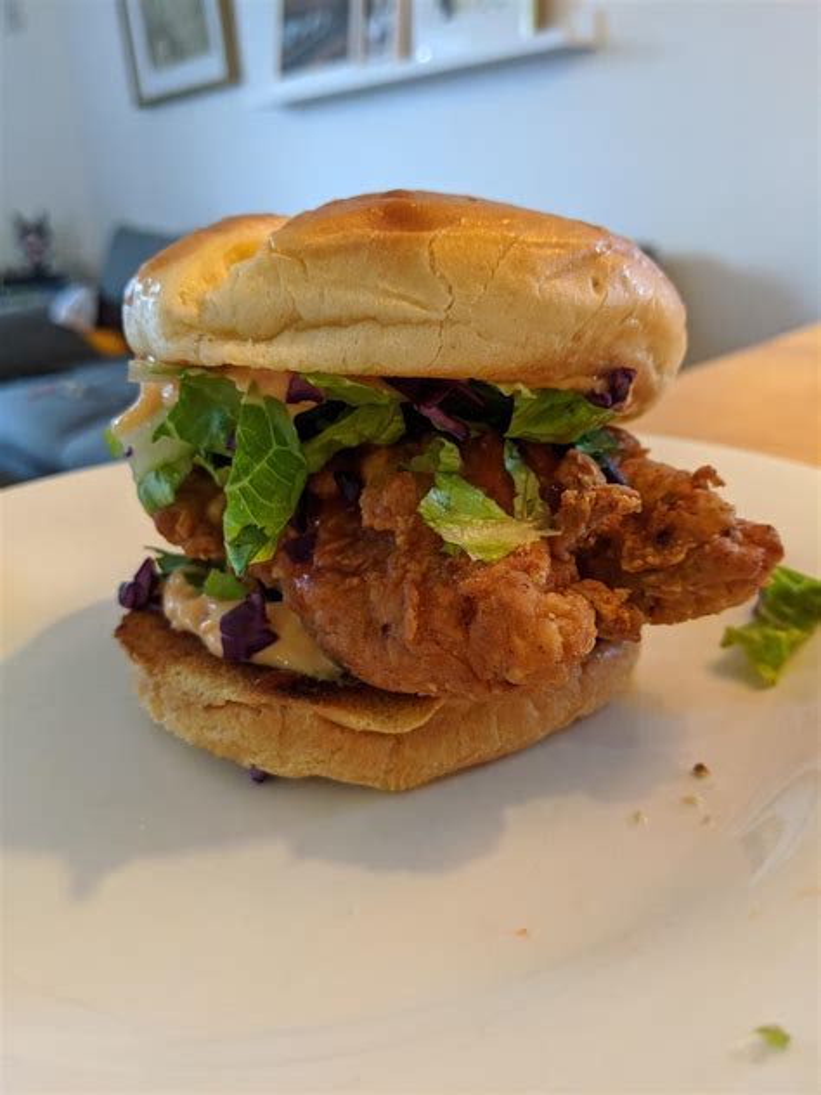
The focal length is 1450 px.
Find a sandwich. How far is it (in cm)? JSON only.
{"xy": [407, 487], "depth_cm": 28.1}
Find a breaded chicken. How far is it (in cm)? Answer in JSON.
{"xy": [515, 596], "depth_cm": 26.0}
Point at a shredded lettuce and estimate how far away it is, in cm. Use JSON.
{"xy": [262, 482], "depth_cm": 29.1}
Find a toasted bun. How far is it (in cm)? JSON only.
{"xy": [411, 295], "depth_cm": 26.6}
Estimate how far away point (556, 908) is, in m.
0.265
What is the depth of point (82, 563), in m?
0.395
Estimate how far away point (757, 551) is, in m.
0.283
